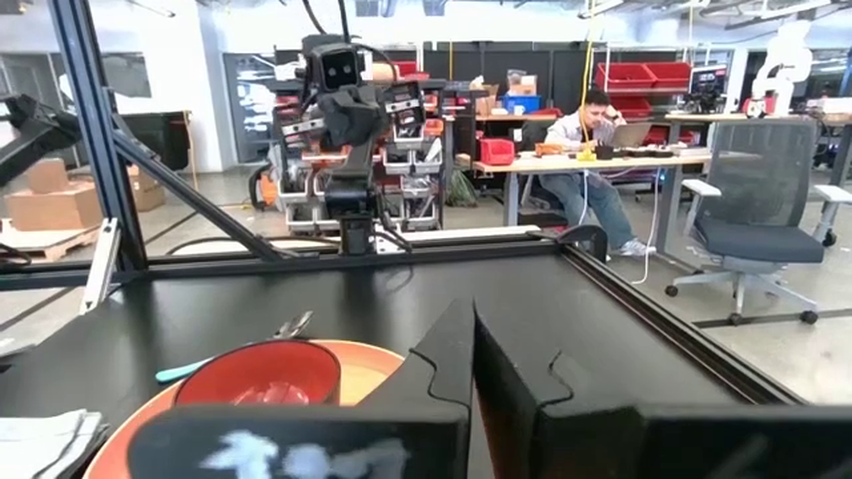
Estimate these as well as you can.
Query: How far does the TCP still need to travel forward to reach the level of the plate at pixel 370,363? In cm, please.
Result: ~24.9 centimeters.
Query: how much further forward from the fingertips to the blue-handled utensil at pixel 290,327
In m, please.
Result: ~0.348 meters.
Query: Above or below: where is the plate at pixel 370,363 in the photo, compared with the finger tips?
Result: Below.
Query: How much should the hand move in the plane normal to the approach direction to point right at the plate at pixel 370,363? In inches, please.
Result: Left: 2.6 inches / down: 7.9 inches.
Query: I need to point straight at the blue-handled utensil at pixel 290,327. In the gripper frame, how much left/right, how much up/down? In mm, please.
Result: Left: 177 millimeters / down: 223 millimeters.
